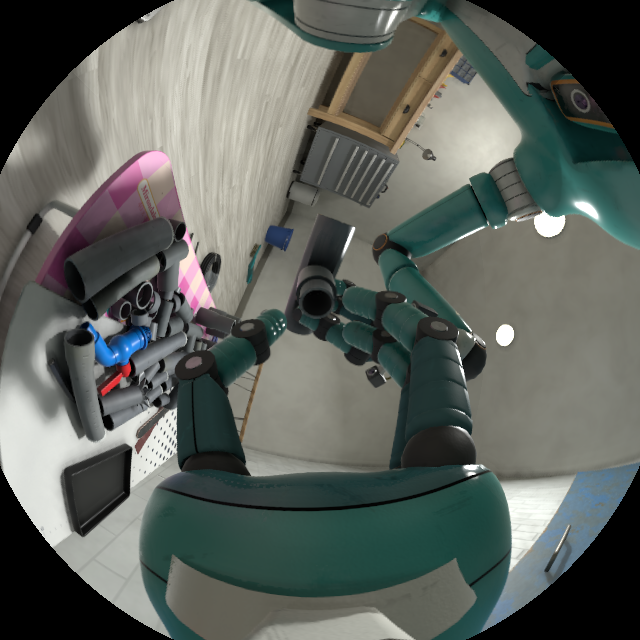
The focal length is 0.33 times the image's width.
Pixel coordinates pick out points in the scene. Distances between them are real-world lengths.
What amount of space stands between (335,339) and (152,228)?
0.631ft

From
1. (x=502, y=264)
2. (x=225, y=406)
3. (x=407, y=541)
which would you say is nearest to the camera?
(x=407, y=541)

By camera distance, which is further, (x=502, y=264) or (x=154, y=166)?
(x=502, y=264)

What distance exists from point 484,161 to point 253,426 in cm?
381.8

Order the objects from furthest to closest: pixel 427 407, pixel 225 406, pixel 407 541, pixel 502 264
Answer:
1. pixel 502 264
2. pixel 225 406
3. pixel 427 407
4. pixel 407 541

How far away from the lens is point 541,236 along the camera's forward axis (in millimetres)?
1182

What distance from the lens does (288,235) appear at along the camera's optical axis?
84.41 inches

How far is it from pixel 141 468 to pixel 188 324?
0.921 ft

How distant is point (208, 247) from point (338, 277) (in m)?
1.973

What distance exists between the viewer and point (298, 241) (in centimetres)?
272.2

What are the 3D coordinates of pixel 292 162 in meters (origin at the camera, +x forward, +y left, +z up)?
(1.746, 0.282, 1.616)

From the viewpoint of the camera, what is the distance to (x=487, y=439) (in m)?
1.318

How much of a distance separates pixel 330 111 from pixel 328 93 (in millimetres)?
572

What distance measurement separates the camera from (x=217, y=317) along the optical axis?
403mm

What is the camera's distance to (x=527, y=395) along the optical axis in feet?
3.619

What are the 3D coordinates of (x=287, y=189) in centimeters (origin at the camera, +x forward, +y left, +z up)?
(220.0, 39.1, 157.1)

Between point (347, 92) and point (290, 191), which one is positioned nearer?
point (347, 92)

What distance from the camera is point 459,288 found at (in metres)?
2.395

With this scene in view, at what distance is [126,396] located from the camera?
0.147 meters

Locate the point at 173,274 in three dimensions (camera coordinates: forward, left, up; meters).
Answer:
(0.207, 0.175, 0.054)

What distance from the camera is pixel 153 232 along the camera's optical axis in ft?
0.449

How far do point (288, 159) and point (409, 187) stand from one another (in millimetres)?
1559

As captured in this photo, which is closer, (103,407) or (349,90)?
(103,407)
